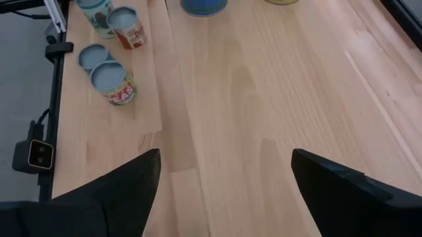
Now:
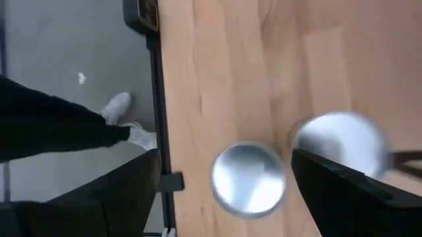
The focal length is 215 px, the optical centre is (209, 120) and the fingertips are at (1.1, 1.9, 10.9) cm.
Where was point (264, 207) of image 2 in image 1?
out of view
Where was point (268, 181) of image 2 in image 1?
out of view
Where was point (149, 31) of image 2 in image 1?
[41, 171]
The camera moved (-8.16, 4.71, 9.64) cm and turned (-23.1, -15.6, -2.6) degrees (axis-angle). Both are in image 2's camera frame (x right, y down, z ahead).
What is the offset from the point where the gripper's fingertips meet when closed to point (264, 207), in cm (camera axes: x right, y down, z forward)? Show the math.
Match in image 1: out of view, so can't triangulate
Depth by eye ≈ 17.7 cm
Right of the camera ≈ 4.6 cm
Down from the camera ≈ 7.3 cm
Offset = (right, down, depth) - fingertips = (4.6, 7.3, 17.7) - (1.1, 1.9, 10.9) = (3.5, 5.4, 6.8) cm
Between the fingers? no
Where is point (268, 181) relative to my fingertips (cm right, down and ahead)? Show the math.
Match in image 1: out of view, so can't triangulate
Depth by eye ≈ 17.8 cm
Right of the camera = (x - centre x) · depth / focal length = (268 - 209) · 17.8 / 215 = 4.9 cm
Down from the camera = (y - centre y) · depth / focal length = (181 - 120) · 17.8 / 215 = 5.1 cm
Offset = (right, down, depth) - fingertips = (4.9, 5.1, 17.8) - (1.1, 1.9, 10.9) = (3.8, 3.2, 6.9) cm
Between the fingers? no
